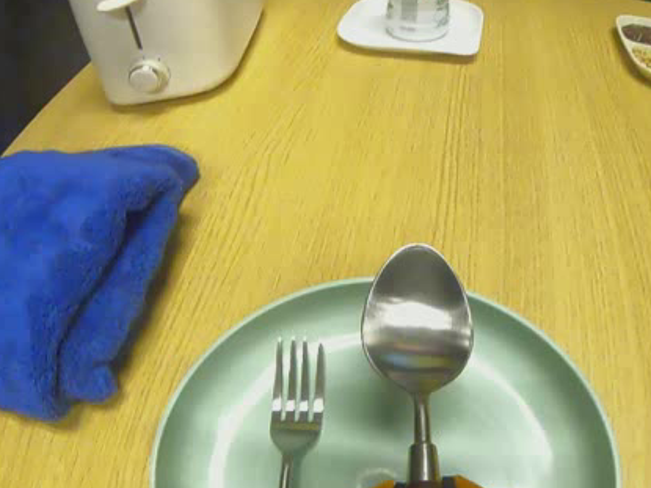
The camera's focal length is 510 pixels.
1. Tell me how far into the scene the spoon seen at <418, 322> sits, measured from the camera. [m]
0.166 m
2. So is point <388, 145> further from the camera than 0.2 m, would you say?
Yes
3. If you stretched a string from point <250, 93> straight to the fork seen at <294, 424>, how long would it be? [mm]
304 mm
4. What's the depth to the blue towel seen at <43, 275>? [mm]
217 mm
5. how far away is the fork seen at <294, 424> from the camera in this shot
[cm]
21.9 cm
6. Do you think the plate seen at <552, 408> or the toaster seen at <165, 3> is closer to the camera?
The plate
